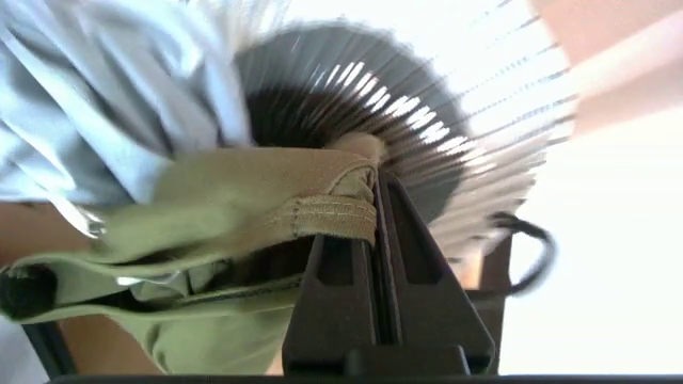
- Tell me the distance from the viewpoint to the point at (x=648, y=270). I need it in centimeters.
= 54.6
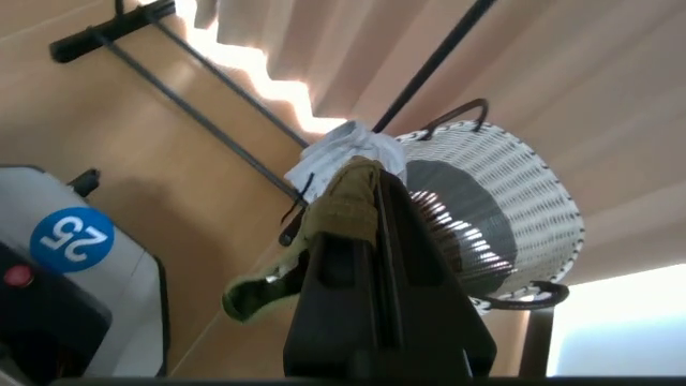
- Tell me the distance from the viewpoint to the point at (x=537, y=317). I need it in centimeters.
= 108.0
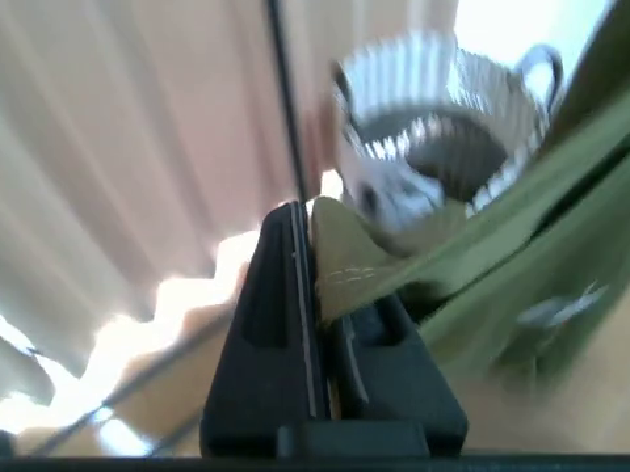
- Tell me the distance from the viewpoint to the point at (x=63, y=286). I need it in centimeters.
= 73.5
